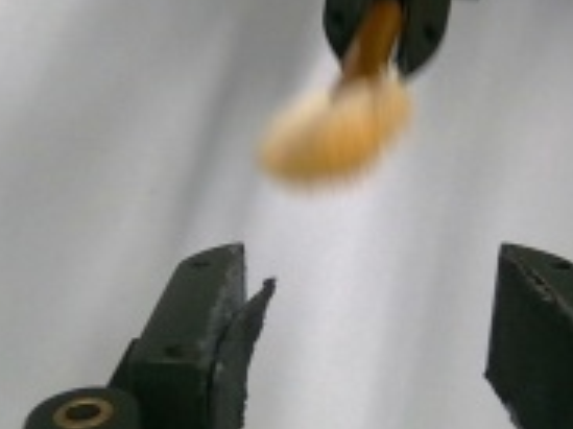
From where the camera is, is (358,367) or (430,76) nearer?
(358,367)

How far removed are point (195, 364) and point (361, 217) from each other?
14.9 centimetres

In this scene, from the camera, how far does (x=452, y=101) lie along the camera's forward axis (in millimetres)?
238

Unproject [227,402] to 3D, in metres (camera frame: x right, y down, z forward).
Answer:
(-0.007, 0.023, 0.082)

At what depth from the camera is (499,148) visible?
0.757 feet

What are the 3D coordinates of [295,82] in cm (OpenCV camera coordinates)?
(0.4, -4.5, 23.5)

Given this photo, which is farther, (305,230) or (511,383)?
(305,230)

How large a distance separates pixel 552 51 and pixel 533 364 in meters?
0.19

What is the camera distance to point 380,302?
0.670ft

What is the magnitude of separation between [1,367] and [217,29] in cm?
13.2

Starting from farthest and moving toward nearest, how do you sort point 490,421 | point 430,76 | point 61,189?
point 430,76 → point 61,189 → point 490,421

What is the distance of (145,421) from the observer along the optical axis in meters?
0.07

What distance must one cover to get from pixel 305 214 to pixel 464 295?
0.183ft

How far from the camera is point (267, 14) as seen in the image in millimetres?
247

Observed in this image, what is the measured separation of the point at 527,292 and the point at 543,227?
0.14 metres

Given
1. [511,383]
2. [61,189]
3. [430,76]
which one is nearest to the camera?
[511,383]

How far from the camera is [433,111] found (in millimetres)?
235

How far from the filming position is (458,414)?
19.1cm

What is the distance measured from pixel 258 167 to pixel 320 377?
0.07 metres

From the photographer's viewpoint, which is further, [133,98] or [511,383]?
[133,98]

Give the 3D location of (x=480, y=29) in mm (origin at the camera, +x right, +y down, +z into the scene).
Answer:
(72, -68, 252)

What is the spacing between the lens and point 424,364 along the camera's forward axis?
197 millimetres

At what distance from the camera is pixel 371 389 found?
19.2cm
